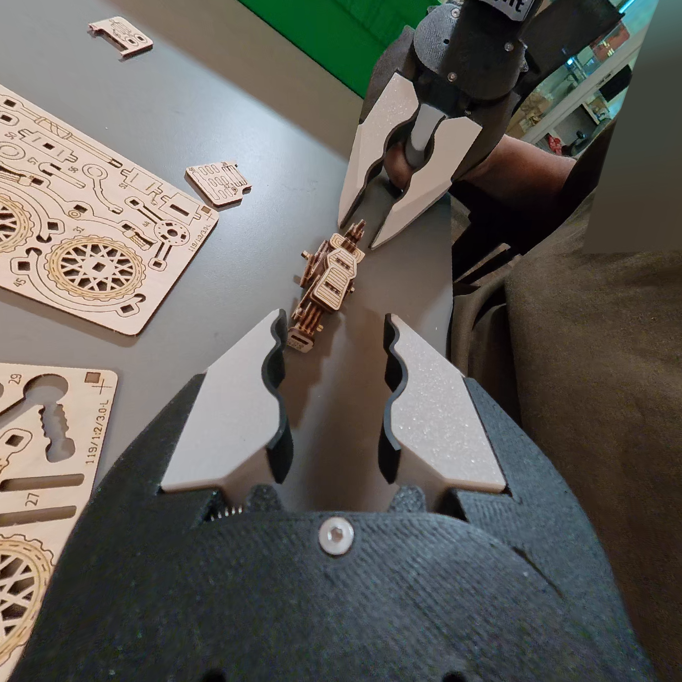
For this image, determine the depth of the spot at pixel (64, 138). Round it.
14 centimeters
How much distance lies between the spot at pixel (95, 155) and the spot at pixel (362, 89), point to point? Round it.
31 centimeters
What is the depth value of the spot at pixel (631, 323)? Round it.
15 centimeters
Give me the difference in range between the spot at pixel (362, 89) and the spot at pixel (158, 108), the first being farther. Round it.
15 centimeters
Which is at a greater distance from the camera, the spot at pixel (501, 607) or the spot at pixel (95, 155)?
the spot at pixel (95, 155)
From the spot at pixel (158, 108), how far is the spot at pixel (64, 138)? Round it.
6 centimeters
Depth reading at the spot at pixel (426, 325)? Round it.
24 centimeters
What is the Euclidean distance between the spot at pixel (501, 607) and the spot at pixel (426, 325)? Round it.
21 centimeters
